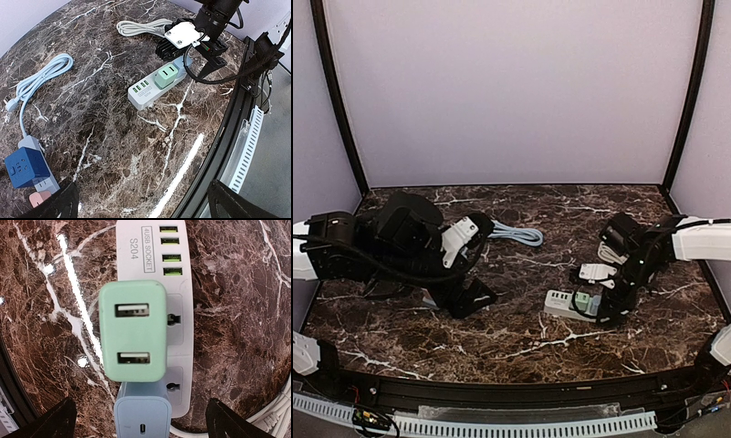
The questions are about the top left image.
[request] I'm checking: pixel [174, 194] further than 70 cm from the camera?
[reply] no
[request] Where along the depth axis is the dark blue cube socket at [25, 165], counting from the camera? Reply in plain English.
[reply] In this image, the depth of the dark blue cube socket at [25, 165] is roughly 20.0 cm.
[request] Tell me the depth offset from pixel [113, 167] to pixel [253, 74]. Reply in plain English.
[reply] The difference in camera distance, pixel [253, 74] minus pixel [113, 167], is 10.2 cm.
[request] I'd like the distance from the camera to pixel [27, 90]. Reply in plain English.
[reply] Along the camera's viewing axis, pixel [27, 90] is 31.4 cm out.
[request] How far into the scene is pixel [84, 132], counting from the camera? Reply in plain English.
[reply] Seen from the camera, pixel [84, 132] lies at a depth of 31.8 cm.
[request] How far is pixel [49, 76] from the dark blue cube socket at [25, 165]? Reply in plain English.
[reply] The segment joining pixel [49, 76] and the dark blue cube socket at [25, 165] has a length of 22.9 cm.
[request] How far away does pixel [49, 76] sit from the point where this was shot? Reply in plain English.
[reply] Pixel [49, 76] is at a depth of 33.8 cm.
